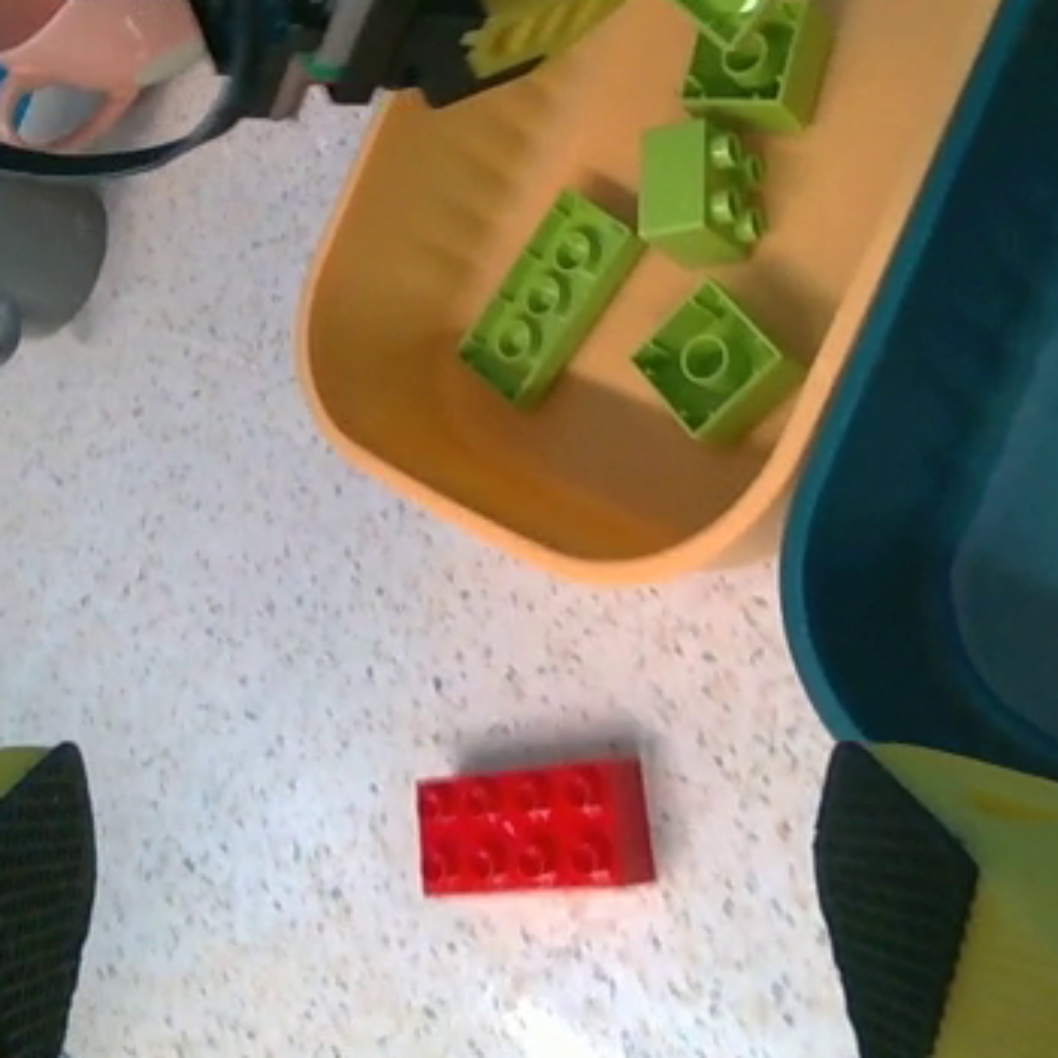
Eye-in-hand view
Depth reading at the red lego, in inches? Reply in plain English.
It's roughly 12.4 inches from the lens.
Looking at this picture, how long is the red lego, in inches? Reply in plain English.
2.5 inches or so.
